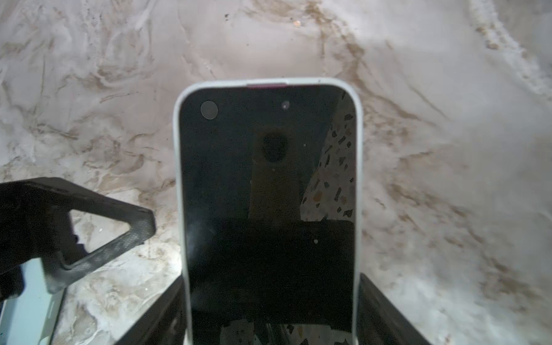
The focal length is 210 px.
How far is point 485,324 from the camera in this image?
11.7cm

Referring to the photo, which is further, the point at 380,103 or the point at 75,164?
the point at 75,164

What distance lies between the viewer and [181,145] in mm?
79

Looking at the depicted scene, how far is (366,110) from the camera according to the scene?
0.14 meters

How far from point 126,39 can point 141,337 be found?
25.6 centimetres

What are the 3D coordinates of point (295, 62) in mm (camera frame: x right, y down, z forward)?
(15, -78, 155)

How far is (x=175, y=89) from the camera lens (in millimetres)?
186

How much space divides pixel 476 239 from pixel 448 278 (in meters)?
0.03

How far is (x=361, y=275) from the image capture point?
0.297 feet

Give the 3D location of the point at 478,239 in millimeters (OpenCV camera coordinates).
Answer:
(114, 35, 120)

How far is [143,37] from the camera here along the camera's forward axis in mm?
201

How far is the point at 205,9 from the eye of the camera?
0.594ft

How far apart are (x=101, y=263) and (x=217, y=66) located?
6.18 inches

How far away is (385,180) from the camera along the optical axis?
0.440ft

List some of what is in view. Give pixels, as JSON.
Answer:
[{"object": "pale phone case", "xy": [270, 199]}, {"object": "black-screened phone", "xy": [268, 182]}]

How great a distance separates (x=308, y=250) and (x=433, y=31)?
149 millimetres

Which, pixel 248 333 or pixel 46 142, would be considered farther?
pixel 46 142

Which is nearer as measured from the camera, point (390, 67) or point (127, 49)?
point (390, 67)
